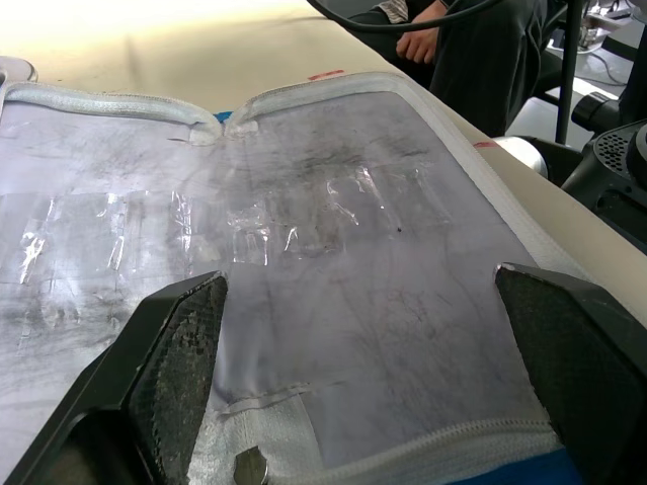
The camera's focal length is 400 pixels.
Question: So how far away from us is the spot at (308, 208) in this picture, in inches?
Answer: It's about 4.9 in away.

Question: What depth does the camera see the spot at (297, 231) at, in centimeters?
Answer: 11.7 cm or so.

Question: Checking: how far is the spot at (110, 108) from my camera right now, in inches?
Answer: Around 6.5 in.

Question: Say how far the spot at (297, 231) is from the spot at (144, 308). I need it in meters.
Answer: They're about 0.052 m apart.

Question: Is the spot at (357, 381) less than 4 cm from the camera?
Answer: nope

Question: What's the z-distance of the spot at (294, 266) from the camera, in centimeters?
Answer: Close to 10.9 cm.

